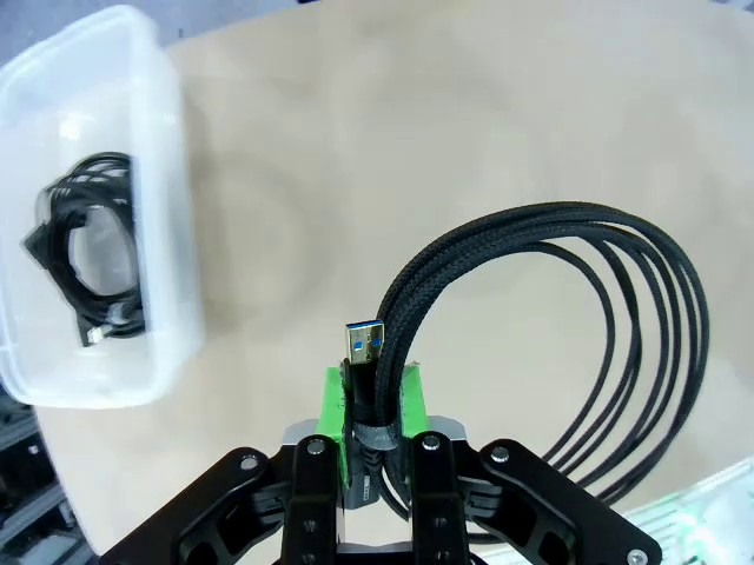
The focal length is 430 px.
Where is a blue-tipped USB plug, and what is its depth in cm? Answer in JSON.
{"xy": [364, 341], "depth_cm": 13.7}
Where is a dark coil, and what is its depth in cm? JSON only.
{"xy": [86, 253], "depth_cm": 38.2}
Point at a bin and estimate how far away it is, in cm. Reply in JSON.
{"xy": [153, 153], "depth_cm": 28.2}
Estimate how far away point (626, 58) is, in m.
0.349
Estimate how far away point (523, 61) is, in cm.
35.6
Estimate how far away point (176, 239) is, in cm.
34.1
